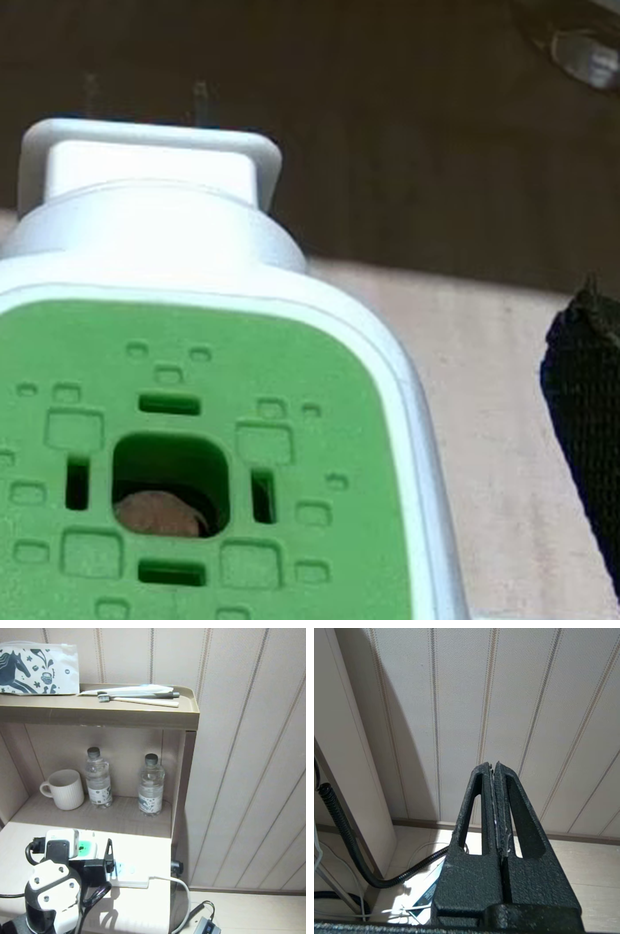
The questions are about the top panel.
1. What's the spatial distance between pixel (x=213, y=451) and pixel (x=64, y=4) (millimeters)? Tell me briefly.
The straight-line distance between pixel (x=213, y=451) and pixel (x=64, y=4) is 245 mm.
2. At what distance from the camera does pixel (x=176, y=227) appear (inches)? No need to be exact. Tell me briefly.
The range from the camera to pixel (x=176, y=227) is 4 in.
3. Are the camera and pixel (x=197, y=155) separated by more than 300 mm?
no
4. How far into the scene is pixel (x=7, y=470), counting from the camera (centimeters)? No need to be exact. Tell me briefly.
Looking through the camera, pixel (x=7, y=470) is about 9 cm away.
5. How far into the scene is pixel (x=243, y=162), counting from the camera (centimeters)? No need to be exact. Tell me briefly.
Pixel (x=243, y=162) is at a depth of 13 cm.
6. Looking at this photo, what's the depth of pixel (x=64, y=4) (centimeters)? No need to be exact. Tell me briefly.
The camera sees pixel (x=64, y=4) at a depth of 31 cm.
